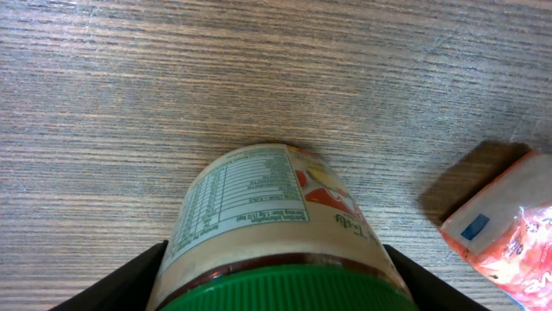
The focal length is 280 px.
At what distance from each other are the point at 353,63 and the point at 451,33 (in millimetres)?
35

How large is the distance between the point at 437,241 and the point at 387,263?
0.09 metres

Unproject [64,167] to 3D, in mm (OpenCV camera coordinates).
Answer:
(-79, 5, 105)

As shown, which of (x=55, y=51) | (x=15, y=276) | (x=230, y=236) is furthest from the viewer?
(x=15, y=276)

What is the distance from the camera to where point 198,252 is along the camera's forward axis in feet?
0.22

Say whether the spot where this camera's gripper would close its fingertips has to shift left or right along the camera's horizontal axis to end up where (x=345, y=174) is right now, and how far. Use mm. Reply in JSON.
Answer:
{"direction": "right", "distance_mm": 30}

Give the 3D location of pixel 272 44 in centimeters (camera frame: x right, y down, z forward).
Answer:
(0.0, -3.7, 9.3)

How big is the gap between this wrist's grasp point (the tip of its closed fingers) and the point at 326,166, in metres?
0.04

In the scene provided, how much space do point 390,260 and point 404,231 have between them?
6.6 cm

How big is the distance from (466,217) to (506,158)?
1.23 inches

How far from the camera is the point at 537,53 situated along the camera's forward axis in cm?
10.2

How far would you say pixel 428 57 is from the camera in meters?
0.10

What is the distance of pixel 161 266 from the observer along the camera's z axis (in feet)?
0.25

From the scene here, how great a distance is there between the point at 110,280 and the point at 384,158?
0.10 m

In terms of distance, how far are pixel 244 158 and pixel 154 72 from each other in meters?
0.04

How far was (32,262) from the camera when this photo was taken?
4.80 inches

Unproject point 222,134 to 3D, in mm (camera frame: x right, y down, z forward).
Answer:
(-19, -8, 105)

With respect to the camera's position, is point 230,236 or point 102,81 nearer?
point 230,236

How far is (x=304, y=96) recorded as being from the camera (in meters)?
0.10

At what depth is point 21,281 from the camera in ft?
0.41

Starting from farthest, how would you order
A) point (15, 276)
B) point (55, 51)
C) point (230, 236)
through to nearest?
point (15, 276) > point (55, 51) > point (230, 236)

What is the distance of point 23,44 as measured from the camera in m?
0.09

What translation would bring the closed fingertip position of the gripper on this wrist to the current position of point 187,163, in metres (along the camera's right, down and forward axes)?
(-0.033, -0.031, 0.014)

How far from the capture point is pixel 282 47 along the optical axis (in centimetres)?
9.4

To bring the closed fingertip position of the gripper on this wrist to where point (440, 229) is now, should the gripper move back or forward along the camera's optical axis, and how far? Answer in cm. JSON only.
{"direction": "forward", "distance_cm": 3.1}

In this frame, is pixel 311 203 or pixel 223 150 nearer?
pixel 311 203
